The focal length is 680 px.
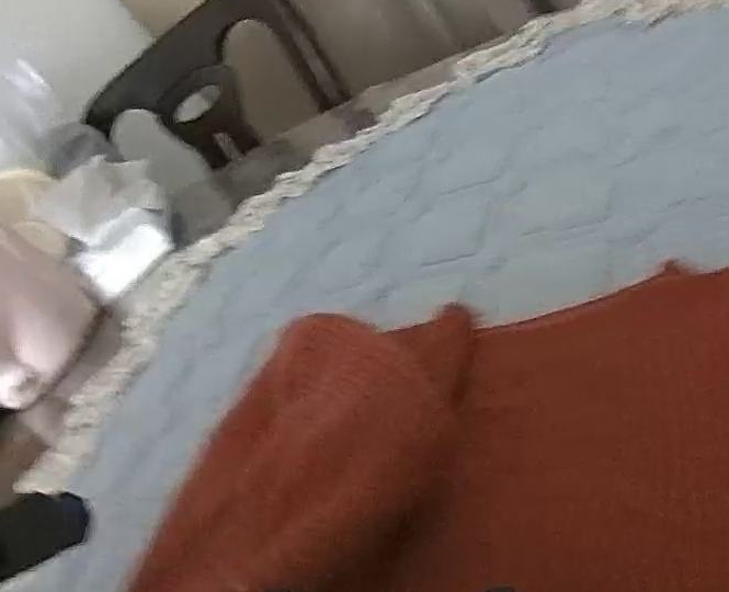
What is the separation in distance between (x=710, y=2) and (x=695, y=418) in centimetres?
33.3

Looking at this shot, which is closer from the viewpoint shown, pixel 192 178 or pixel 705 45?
pixel 705 45

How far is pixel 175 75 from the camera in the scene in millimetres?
878

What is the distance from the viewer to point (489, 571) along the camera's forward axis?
0.148 metres

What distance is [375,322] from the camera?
0.948ft

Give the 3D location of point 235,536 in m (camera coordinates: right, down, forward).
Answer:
(-0.033, 0.060, 0.161)

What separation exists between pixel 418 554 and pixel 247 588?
46 mm

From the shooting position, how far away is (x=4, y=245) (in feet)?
1.885

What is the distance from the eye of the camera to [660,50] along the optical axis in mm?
340

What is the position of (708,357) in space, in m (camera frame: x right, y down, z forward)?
(0.089, 0.013, 0.159)

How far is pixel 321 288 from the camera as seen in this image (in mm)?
346

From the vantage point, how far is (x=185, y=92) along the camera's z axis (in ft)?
2.950

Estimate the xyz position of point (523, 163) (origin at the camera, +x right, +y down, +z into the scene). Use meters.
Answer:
(0.076, -0.066, 0.321)

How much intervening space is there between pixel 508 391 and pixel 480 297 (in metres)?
0.068

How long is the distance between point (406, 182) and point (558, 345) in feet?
0.681

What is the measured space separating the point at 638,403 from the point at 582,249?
0.307 feet

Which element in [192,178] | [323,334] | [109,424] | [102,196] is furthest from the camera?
[192,178]

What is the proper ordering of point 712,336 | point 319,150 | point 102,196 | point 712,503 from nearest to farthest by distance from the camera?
point 712,503 → point 712,336 → point 319,150 → point 102,196

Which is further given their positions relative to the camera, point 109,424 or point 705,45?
point 109,424

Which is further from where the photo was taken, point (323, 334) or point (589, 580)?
point (323, 334)

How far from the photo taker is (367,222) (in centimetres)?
37.5

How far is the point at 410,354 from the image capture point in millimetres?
209

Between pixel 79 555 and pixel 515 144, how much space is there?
306mm
